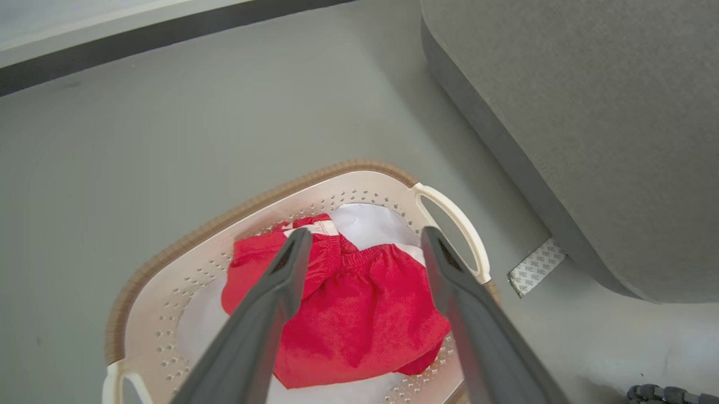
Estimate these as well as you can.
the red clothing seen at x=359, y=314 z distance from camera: 9.8 in
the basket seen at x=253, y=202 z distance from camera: 10.0 in
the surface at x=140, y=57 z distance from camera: 17.7 in
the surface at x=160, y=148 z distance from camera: 16.0 in
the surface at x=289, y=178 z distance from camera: 16.8 in
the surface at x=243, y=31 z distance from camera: 19.9 in
